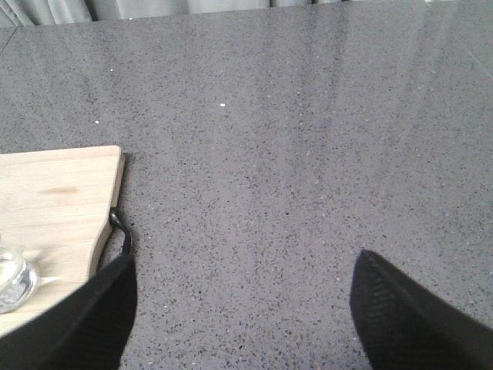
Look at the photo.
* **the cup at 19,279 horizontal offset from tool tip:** left 171 mm
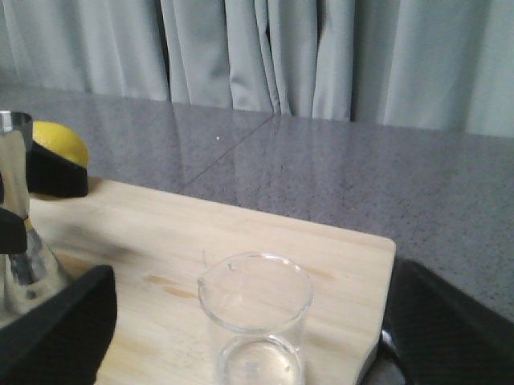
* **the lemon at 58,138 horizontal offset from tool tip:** left 174 mm
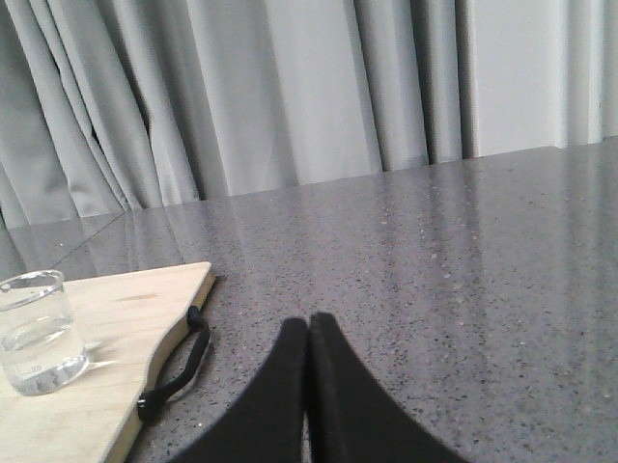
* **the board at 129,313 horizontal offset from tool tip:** left 137 mm
